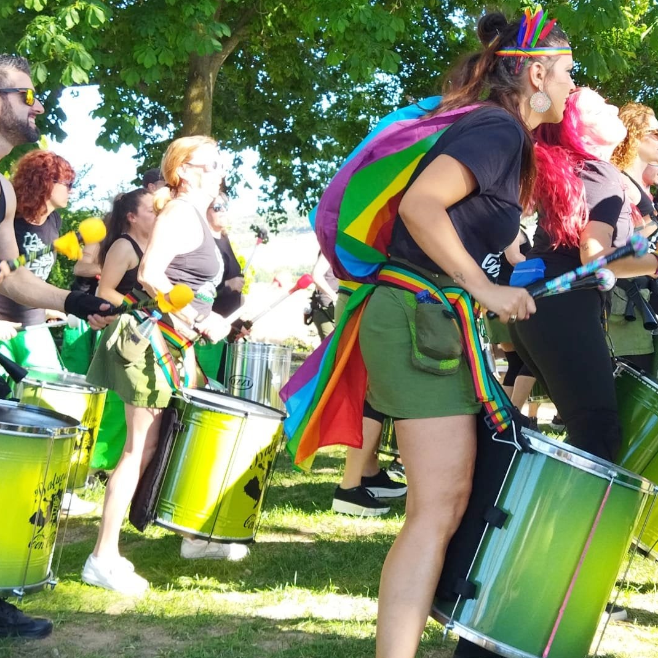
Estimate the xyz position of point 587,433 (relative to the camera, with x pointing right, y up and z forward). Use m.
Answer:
(0.90, -0.37, 4.50)

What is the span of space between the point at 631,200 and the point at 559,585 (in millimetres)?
2456

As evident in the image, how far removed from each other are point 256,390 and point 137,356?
3971mm

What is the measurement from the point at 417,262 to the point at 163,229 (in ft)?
7.33

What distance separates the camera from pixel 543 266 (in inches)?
150

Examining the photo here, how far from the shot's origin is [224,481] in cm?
541

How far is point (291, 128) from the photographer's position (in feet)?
57.9

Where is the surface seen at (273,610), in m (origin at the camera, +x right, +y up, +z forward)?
(-0.21, -1.09, 5.05)

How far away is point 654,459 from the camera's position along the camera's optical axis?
4.59 metres

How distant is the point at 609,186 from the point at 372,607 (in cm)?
188

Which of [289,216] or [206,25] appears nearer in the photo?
[206,25]

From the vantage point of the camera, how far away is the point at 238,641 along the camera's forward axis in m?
4.64

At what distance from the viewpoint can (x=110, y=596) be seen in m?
5.26

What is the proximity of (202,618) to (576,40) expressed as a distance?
753 centimetres

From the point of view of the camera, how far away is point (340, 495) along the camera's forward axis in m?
6.99

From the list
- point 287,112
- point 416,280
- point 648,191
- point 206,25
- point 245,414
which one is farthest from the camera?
point 287,112

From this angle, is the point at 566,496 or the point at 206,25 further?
the point at 206,25

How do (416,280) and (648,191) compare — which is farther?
(648,191)

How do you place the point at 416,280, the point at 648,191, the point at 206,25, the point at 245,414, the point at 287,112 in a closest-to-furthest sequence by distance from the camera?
the point at 416,280
the point at 245,414
the point at 648,191
the point at 206,25
the point at 287,112

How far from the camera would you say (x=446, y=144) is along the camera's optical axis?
3.39 m

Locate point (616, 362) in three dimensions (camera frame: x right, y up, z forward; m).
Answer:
(1.07, -0.13, 4.80)

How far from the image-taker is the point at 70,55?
1070 cm

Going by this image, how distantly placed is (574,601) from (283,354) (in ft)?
19.9
